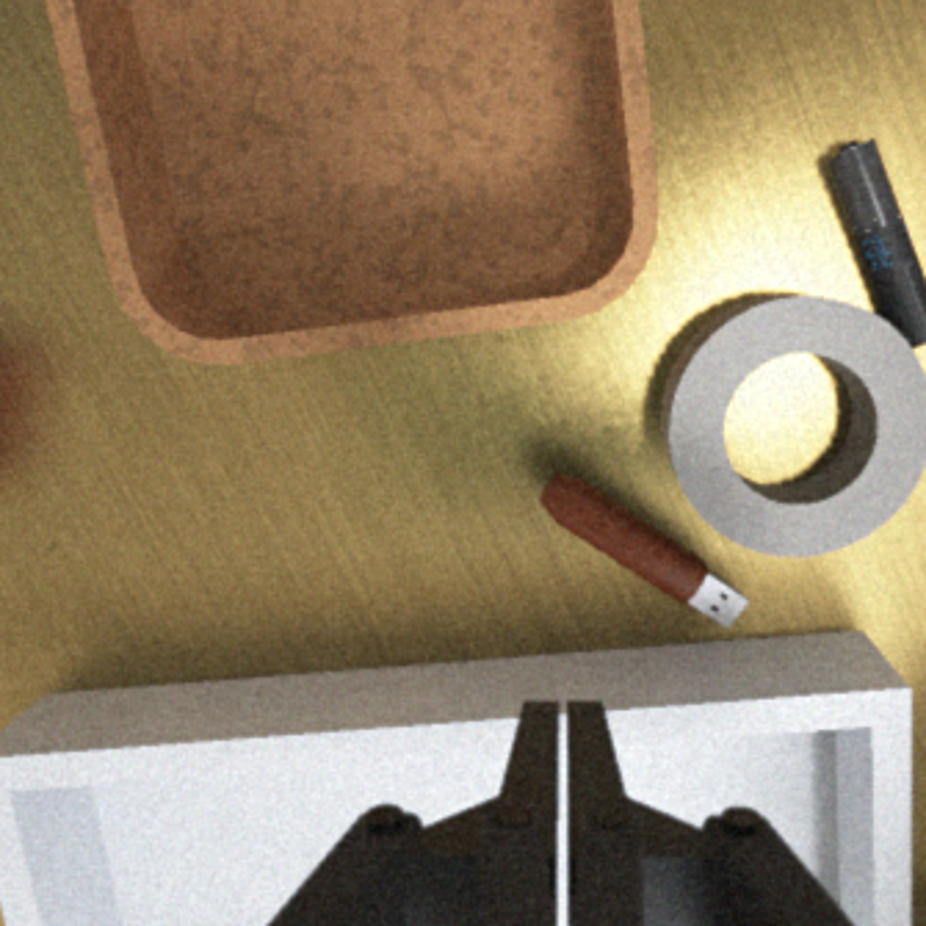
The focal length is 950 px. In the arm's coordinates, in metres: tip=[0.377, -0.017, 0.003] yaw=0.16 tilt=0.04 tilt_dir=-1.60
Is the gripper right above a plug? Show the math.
Plug: pixel (639, 548)
Where the gripper would land: (566, 588)
Offset right in the picture ~ 0.016 m
Offset up in the picture ~ 0.014 m
Picture right, in the arm's axes = (cos(yaw), sin(yaw)) = (cos(0.16), sin(0.16)) = (0.987, 0.159)
Picture up, in the arm's axes = (-sin(yaw), cos(yaw)) = (-0.159, 0.987)
Move = offset right * picture right + offset up * picture up = 0.016 * (0.987, 0.159) + 0.014 * (-0.159, 0.987) = (0.014, 0.016) m
Target = tip + move = (0.377, -0.017) + (0.014, 0.016) = (0.391, -0.001) m
Length of the move = sqrt(0.014**2 + 0.016**2) = 0.021 m
Lined up (within 0.02 m)? 0.021 >= 0.02, so no
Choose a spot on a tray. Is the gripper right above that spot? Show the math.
Tray: pixel (360, 167)
Where the gripper would land: (566, 588)
Offset right in the picture ~ -0.044 m
Offset up in the picture ~ 0.095 m
Picture right, in the arm's axes = (cos(yaw), sin(yaw)) = (cos(0.16), sin(0.16)) = (0.987, 0.159)
Picture up, in the arm's axes = (-sin(yaw), cos(yaw)) = (-0.159, 0.987)
Move = offset right * picture right + offset up * picture up = -0.044 * (0.987, 0.159) + 0.095 * (-0.159, 0.987) = (-0.059, 0.087) m
Target = tip + move = (0.377, -0.017) + (-0.059, 0.087) = (0.318, 0.070) m
Length of the move = sqrt((-0.059)**2 + 0.087**2) = 0.105 m
Lined up (within 0.02 m)? 0.105 >= 0.02, so no
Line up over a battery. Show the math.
Battery: pixel (885, 241)
Where the gripper would land: (566, 588)
Offset right in the picture ~ 0.066 m
Offset up in the picture ~ 0.080 m
Picture right, in the arm's axes = (cos(yaw), sin(yaw)) = (cos(0.16), sin(0.16)) = (0.987, 0.159)
Picture up, in the arm's axes = (-sin(yaw), cos(yaw)) = (-0.159, 0.987)
Move = offset right * picture right + offset up * picture up = 0.066 * (0.987, 0.159) + 0.080 * (-0.159, 0.987) = (0.052, 0.089) m
Target = tip + move = (0.377, -0.017) + (0.052, 0.089) = (0.429, 0.072) m
Length of the move = sqrt(0.052**2 + 0.089**2) = 0.103 m
Lined up to begin with (within 0.02 m)? 0.103 >= 0.02, so no
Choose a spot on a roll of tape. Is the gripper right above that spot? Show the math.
Roll of tape: pixel (855, 471)
Where the gripper would land: (566, 588)
Offset right in the picture ~ 0.062 m
Offset up in the picture ~ 0.033 m
Picture right, in the arm's axes = (cos(yaw), sin(yaw)) = (cos(0.16), sin(0.16)) = (0.987, 0.159)
Picture up, in the arm's axes = (-sin(yaw), cos(yaw)) = (-0.159, 0.987)
Move = offset right * picture right + offset up * picture up = 0.062 * (0.987, 0.159) + 0.033 * (-0.159, 0.987) = (0.056, 0.042) m
Target = tip + move = (0.377, -0.017) + (0.056, 0.042) = (0.433, 0.025) m
Length of the move = sqrt(0.056**2 + 0.042**2) = 0.070 m
Lined up (within 0.02 m)? 0.070 >= 0.02, so no
